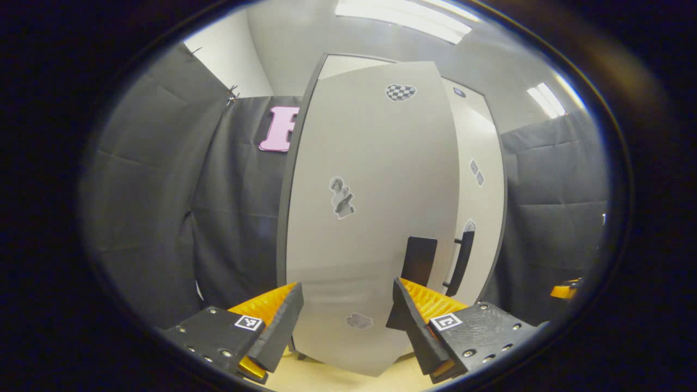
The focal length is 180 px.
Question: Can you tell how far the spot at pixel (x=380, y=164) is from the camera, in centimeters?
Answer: About 23.6 centimeters.

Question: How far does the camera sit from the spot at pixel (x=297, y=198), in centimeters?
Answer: About 28.6 centimeters.

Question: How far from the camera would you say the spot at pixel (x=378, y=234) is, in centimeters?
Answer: About 22.4 centimeters.

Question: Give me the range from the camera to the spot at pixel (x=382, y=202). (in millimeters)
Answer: About 228 millimeters.

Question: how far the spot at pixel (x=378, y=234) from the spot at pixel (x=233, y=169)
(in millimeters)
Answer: About 906 millimeters.

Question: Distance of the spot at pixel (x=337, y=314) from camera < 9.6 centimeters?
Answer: No.

